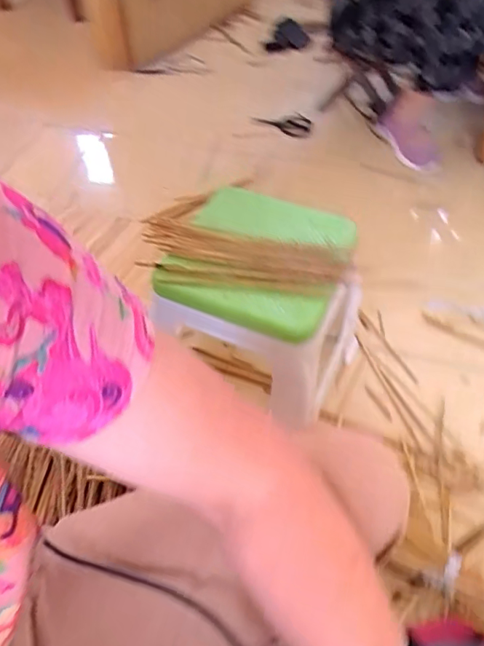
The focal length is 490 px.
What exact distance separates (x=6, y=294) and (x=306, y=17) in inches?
101.02

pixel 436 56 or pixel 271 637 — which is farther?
pixel 436 56

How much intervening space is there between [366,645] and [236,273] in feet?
1.564

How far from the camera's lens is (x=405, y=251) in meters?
1.572

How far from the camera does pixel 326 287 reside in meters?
0.662

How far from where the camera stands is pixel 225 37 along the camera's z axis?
6.512 ft

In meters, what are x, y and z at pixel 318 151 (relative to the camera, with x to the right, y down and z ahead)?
(0.241, -0.541, 1.545)

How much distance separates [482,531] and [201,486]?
0.678m

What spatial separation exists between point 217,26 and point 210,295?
5.790 ft

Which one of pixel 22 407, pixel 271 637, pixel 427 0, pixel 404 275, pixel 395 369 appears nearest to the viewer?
pixel 22 407

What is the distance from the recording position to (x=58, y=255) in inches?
8.13

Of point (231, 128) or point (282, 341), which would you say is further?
point (231, 128)

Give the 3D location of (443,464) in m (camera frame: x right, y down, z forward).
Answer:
(0.349, 0.244, 0.852)

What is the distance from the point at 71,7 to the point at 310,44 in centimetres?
105.8

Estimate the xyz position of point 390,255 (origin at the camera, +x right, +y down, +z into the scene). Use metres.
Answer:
(0.484, -0.219, 1.600)

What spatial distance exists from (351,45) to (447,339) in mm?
937

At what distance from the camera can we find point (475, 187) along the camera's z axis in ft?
4.519

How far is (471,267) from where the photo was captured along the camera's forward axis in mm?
1486

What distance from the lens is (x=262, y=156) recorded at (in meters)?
1.539

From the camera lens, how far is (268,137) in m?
1.548

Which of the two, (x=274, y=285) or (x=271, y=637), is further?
(x=274, y=285)

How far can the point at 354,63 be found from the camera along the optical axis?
1.576 meters

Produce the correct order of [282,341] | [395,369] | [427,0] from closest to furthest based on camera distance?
[282,341]
[395,369]
[427,0]
